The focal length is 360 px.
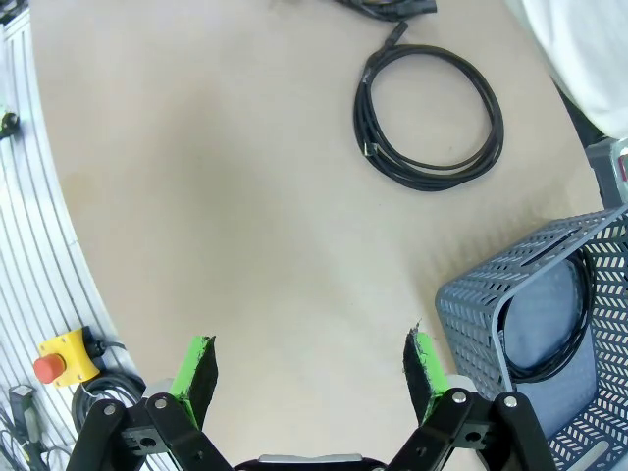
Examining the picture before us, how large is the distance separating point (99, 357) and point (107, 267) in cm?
21.6

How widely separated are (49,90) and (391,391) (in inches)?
20.28

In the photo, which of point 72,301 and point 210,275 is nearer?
point 210,275

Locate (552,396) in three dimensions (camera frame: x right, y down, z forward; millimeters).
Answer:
(309, 198, 353)

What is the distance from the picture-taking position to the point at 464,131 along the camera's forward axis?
0.344 meters

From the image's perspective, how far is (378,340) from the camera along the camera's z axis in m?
0.339

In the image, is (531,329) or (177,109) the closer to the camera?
(177,109)

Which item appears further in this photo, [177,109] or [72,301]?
[72,301]

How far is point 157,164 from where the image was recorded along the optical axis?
322mm

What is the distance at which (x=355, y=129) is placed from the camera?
0.332 m

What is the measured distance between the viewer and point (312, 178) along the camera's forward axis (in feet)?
1.092

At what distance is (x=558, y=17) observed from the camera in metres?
0.285

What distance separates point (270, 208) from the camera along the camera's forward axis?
0.330 meters

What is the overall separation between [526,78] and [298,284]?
14.57 inches

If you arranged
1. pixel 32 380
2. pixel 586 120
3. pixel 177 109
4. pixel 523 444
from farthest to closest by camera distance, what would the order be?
pixel 32 380 > pixel 586 120 > pixel 177 109 > pixel 523 444

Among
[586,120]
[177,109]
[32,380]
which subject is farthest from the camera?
[32,380]

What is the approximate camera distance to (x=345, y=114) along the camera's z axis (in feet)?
1.099

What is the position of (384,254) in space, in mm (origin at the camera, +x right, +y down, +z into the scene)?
(69, 11, 338)

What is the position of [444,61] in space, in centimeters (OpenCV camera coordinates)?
(14.8, -20.4, 34.3)

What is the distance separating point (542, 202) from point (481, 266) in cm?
12.0

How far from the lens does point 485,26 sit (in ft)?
1.139

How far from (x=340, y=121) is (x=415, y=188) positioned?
9.9 cm

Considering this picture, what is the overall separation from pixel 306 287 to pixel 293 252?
0.035 meters
